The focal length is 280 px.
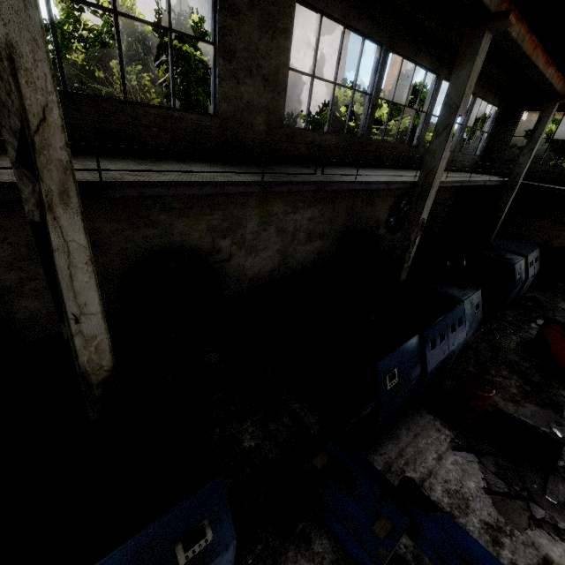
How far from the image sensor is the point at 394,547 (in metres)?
2.52

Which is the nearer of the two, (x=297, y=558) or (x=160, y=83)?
(x=297, y=558)

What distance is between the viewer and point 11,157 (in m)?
2.56

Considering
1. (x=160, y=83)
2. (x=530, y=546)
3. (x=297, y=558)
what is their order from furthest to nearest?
(x=160, y=83)
(x=530, y=546)
(x=297, y=558)

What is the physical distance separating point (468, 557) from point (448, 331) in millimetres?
4284

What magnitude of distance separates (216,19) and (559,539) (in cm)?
1074

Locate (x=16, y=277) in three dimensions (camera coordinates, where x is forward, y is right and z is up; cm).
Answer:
(534, -503, 9)

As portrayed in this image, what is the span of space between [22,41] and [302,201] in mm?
7559

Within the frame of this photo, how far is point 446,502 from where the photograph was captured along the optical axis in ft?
14.7

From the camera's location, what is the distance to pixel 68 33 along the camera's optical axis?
10594 mm

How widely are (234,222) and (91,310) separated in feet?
16.2

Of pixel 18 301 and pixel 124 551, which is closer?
pixel 124 551

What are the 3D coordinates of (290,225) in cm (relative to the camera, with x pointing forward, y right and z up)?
(941, 25, 190)

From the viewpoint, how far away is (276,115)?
7375 mm

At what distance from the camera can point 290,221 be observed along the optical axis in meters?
9.32

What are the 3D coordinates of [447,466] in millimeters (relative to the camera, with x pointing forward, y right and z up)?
(5004, 2916, -3260)

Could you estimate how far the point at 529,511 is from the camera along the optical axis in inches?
177

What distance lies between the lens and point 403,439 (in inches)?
212

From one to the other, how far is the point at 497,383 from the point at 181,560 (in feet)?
25.2

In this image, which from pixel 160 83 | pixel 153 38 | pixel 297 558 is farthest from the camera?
pixel 160 83

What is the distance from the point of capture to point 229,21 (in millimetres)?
5789

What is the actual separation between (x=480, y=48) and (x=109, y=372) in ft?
34.0

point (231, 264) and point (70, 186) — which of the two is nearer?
point (70, 186)
